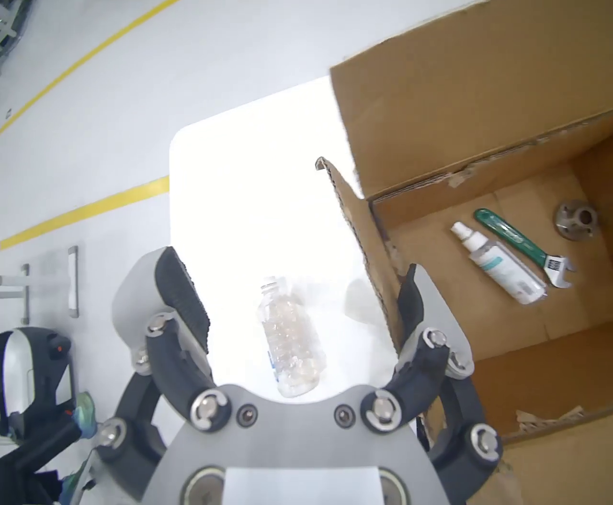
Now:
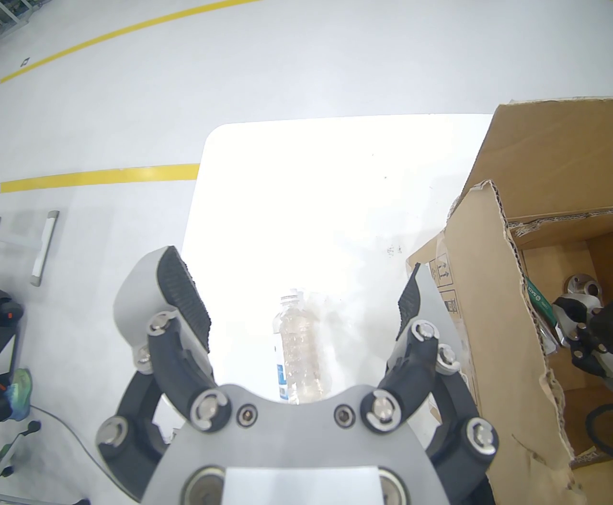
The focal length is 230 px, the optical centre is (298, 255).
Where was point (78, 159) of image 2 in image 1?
[82, 193]
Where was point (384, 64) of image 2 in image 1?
[349, 15]
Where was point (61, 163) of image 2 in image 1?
[67, 200]
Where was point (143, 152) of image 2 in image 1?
[136, 172]
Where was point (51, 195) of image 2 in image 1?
[67, 232]
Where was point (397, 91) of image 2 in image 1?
[369, 40]
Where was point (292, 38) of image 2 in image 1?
[249, 15]
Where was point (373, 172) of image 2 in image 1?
[332, 139]
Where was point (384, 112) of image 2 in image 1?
hidden
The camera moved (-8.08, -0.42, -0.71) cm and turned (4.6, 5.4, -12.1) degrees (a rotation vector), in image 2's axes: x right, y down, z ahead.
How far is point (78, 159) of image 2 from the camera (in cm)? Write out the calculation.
In image 1: (82, 193)
Lens distortion: too large to triangulate
Estimated depth ≈ 143.2 cm
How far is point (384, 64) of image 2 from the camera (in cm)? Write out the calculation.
In image 1: (349, 15)
Lens distortion: too large to triangulate
Estimated depth ≈ 120.2 cm
